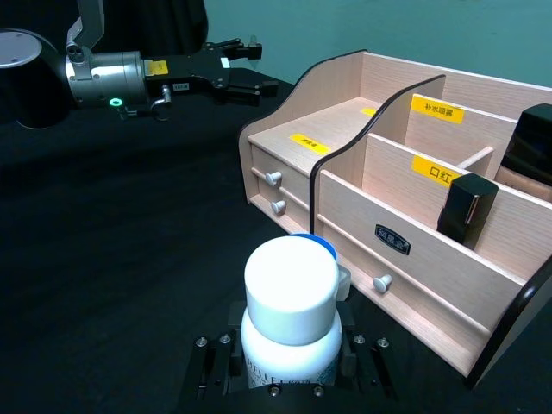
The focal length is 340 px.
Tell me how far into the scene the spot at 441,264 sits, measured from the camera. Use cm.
21.5 cm
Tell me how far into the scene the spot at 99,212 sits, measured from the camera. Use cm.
40.7 cm
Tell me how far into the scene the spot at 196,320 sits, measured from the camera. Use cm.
28.0 cm
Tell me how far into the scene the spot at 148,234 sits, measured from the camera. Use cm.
37.1 cm
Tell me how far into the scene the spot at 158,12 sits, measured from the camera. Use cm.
88.9 cm
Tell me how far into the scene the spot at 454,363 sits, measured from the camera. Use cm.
23.3 cm
